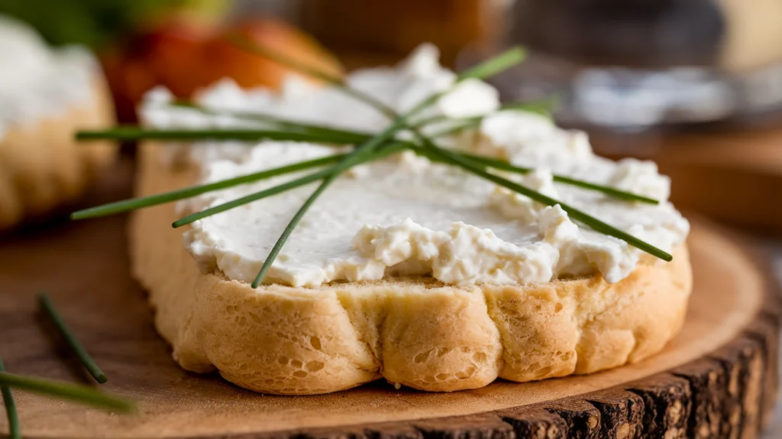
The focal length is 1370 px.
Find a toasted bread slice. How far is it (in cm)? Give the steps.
Pixel: (392, 319)
Edge pixels: (150, 296), (670, 339)
Size in pixels = sqrt((670 - 150)^2 + (339 - 296)^2) = 522 px
Actual size ≈ 7.6 cm
Depth = focal length * actual size / size in pixels = 1370 * 7.6 / 522 = 19.9 cm
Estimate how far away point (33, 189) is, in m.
0.273
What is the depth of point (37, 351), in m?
0.216
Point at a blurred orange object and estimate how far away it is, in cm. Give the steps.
Pixel: (206, 60)
Edge pixels: (105, 72), (321, 46)
Size in pixels = sqrt((321 - 105)^2 + (72 - 46)^2) = 218 px
Actual size ≈ 5.5 cm
Depth = focal length * actual size / size in pixels = 1370 * 5.5 / 218 = 34.6 cm
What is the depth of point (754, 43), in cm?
36.4
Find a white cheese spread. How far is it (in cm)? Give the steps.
Pixel: (415, 191)
Edge pixels: (172, 156), (685, 222)
Size in pixels = sqrt((685 - 172)^2 + (222 - 156)^2) = 517 px
Actual size ≈ 8.1 cm
Depth = focal length * actual size / size in pixels = 1370 * 8.1 / 517 = 21.5 cm
